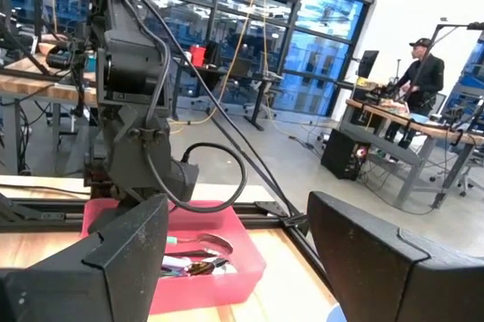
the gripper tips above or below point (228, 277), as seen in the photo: Above
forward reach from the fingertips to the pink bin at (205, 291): 20.9 cm
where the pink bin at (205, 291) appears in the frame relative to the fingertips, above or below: Below
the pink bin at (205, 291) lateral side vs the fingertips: Left
